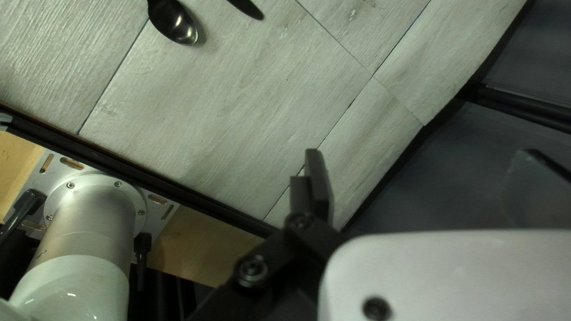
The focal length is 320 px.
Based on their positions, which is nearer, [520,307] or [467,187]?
[520,307]

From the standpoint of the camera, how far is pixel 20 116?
37.2 cm

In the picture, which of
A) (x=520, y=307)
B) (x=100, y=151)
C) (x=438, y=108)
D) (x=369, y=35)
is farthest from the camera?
(x=438, y=108)

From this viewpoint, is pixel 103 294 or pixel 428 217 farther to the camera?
pixel 428 217

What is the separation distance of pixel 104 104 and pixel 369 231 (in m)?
0.529

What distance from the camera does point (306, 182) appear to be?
13.2 centimetres

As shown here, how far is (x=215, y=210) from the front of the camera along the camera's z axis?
0.502 metres

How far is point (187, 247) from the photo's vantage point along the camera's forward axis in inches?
21.12

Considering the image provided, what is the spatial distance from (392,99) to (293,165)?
203 millimetres

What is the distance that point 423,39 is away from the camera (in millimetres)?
514

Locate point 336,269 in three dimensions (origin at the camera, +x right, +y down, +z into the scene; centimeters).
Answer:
(1.3, 2.7, 7.6)

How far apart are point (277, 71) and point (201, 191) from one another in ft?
0.712

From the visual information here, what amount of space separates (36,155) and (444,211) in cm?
65.0

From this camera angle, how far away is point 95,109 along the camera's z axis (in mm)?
403

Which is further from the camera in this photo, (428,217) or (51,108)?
(428,217)

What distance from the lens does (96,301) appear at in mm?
277

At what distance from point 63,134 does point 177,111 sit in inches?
5.60

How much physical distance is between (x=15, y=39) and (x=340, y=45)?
400 millimetres

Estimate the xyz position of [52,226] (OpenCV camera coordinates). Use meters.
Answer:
(-0.246, 0.075, 0.345)

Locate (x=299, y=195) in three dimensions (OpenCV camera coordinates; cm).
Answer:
(0.8, 1.5, 12.6)

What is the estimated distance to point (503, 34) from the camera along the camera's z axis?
1.847ft

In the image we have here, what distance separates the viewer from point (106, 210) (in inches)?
14.40

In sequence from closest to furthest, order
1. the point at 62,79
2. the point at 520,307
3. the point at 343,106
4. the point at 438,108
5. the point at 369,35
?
the point at 520,307 < the point at 62,79 < the point at 369,35 < the point at 343,106 < the point at 438,108
